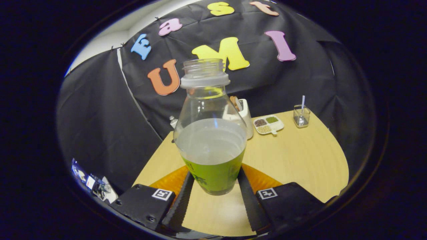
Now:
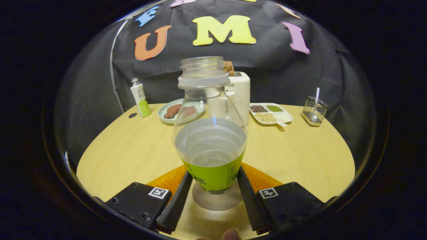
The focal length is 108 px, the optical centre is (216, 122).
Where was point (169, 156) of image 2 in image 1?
hidden
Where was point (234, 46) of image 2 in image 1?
[233, 73]
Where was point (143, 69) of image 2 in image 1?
[169, 102]
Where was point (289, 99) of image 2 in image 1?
[287, 105]
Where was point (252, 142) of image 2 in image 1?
[256, 146]
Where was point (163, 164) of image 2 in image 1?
hidden
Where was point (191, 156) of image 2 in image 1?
moved
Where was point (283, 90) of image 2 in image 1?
[280, 99]
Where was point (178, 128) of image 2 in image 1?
moved
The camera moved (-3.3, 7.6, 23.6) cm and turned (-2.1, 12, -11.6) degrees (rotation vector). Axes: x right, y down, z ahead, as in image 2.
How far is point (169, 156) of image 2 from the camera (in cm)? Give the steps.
In image 1: hidden, so can't triangulate
Estimated depth ≈ 22.7 cm
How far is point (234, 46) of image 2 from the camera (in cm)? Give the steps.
In image 1: (233, 73)
Lens distortion: too large to triangulate
Estimated depth ≈ 40.1 cm
